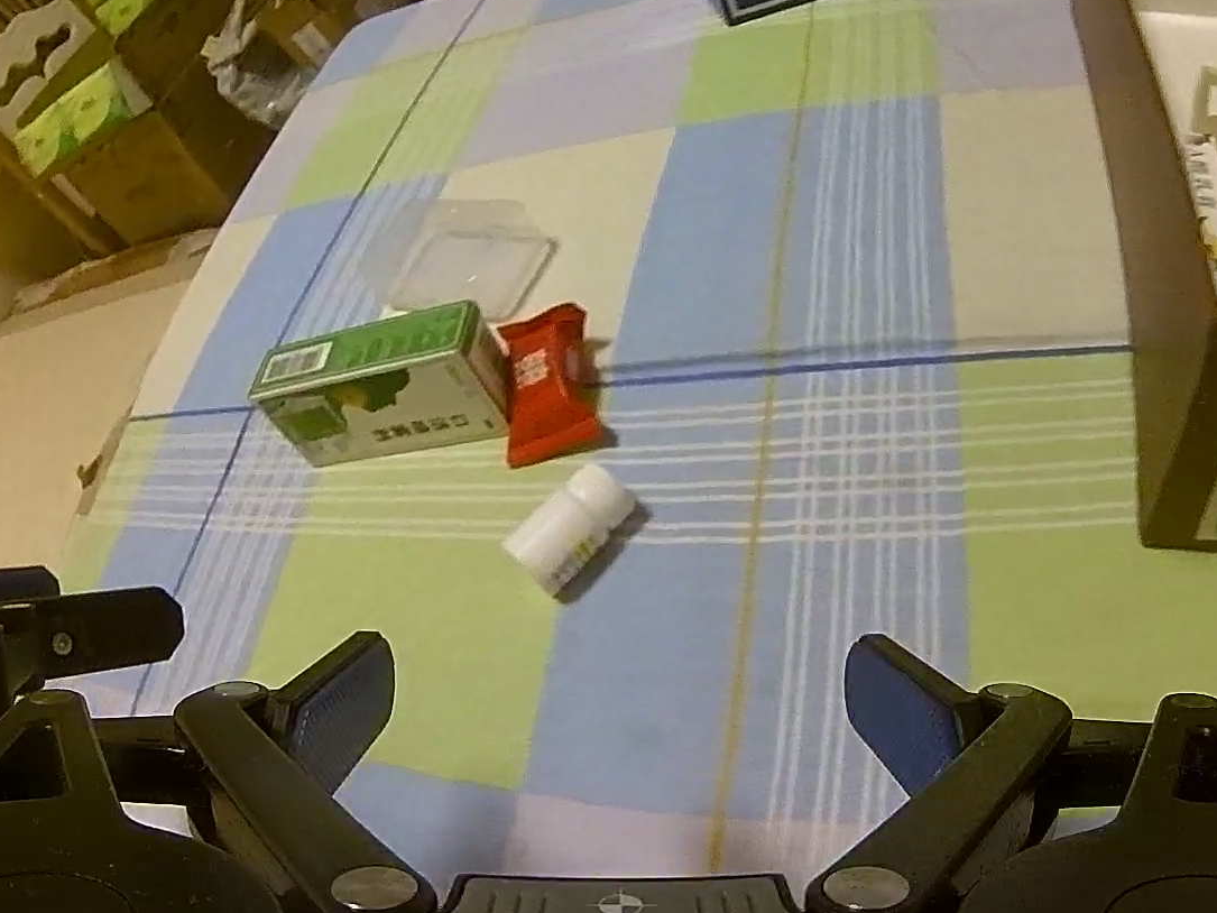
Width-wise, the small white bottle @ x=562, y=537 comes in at 27 mm.
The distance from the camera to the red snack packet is 346 mm.
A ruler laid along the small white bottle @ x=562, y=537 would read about 46 mm.
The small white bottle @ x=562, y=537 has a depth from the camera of 301 mm.
